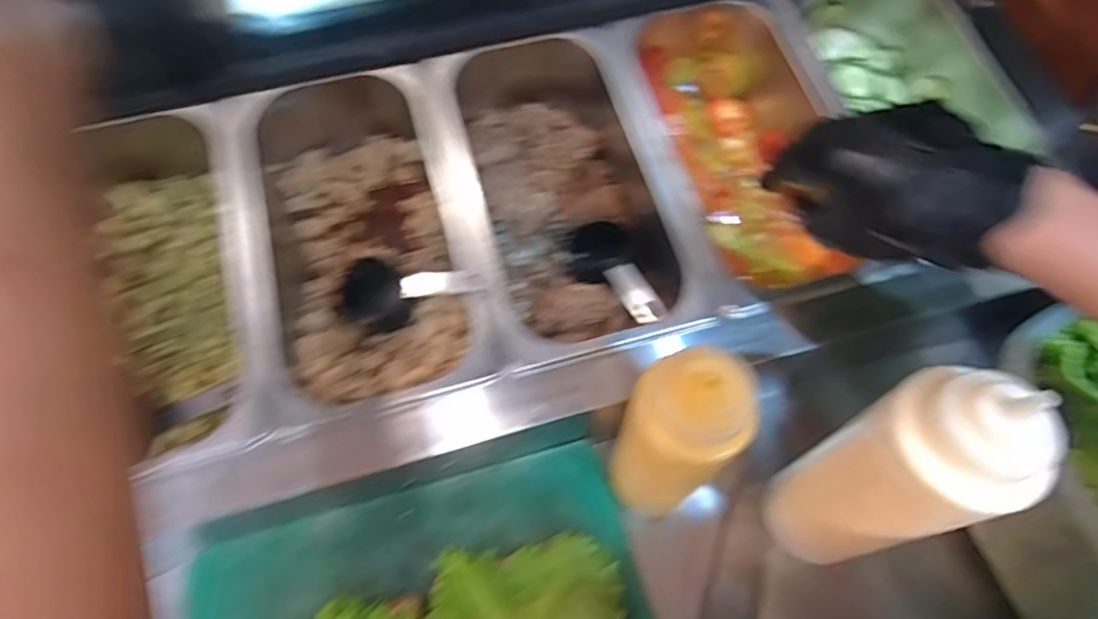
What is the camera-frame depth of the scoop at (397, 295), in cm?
49.2
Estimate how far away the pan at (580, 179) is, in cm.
54.3
